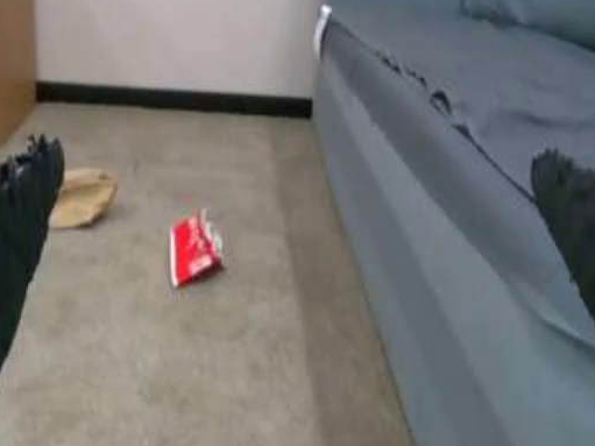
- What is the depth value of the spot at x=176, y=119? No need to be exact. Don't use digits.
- one hundred sixty centimetres
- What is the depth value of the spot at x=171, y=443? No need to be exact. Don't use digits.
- seventy centimetres
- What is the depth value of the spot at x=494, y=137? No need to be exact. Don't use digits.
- sixty-two centimetres
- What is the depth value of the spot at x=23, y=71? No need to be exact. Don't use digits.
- one hundred forty-six centimetres
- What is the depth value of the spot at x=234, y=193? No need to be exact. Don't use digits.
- one hundred twenty-seven centimetres
